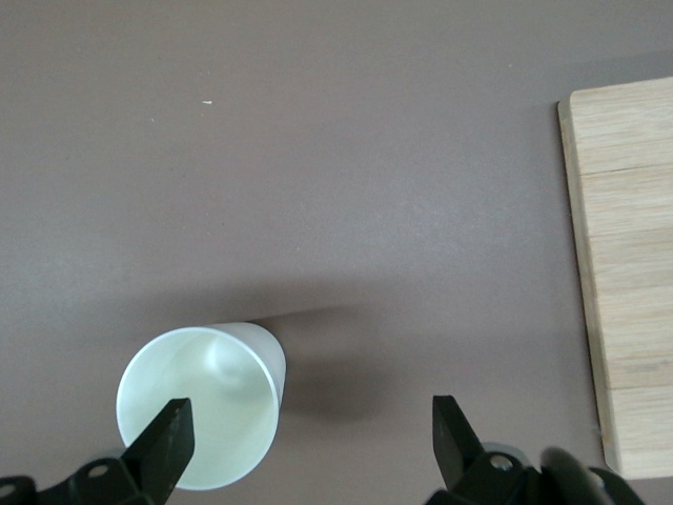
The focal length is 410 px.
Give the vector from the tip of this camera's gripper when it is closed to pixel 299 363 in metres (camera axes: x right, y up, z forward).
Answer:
(-0.015, -0.012, 0.102)

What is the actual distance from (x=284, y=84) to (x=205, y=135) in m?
0.06

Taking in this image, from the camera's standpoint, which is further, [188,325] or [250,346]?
[188,325]

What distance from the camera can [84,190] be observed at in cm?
27.4

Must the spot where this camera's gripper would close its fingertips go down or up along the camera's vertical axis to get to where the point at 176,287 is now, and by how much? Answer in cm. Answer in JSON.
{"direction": "up", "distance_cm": 3.7}

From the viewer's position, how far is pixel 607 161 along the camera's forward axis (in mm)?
247

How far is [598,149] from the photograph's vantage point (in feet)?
0.81

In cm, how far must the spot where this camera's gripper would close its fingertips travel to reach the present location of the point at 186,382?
10.6

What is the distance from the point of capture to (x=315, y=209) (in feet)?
0.88

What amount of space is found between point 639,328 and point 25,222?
0.40 metres

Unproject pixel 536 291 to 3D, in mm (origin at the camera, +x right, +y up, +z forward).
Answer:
(127, -24, 260)

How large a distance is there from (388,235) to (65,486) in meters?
0.20

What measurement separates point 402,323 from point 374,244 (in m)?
0.05

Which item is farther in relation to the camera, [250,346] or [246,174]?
[246,174]

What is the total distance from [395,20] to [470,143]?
0.10m

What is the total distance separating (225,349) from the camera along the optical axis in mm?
265

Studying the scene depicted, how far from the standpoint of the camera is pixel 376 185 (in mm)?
266

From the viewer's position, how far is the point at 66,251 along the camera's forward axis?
27.3 centimetres

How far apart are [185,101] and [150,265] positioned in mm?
113

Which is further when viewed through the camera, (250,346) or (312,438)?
(312,438)

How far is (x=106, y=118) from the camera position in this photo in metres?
0.27

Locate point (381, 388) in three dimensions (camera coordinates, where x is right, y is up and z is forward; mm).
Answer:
(27, -87, 263)

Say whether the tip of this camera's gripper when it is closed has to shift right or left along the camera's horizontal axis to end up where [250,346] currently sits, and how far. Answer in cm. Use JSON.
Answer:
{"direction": "left", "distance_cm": 3.1}

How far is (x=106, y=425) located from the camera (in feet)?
0.89

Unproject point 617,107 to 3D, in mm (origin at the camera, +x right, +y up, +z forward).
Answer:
(171, 90, 247)
